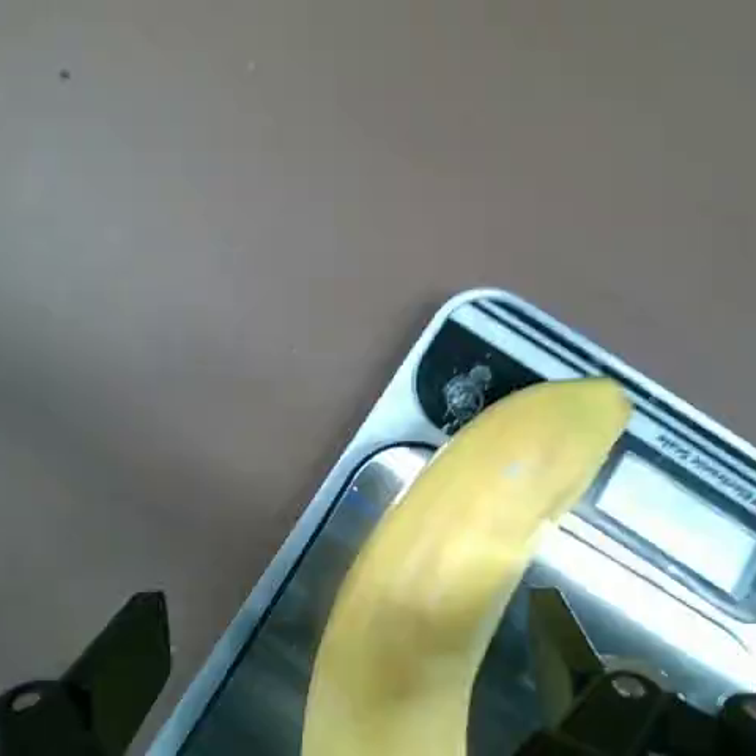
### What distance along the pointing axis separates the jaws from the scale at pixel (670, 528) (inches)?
1.4

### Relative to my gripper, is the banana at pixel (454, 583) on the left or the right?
right

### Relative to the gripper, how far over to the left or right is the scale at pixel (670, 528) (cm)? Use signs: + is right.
+9.7

